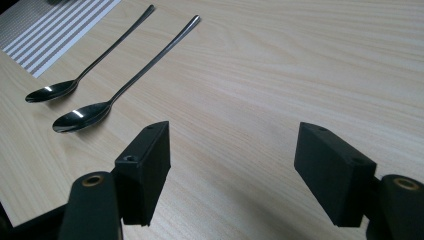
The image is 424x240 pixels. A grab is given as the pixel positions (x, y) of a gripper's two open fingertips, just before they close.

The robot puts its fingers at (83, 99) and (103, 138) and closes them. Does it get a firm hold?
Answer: Yes

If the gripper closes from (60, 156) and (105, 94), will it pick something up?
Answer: No

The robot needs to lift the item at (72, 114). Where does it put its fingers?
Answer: [[81, 106], [96, 136]]

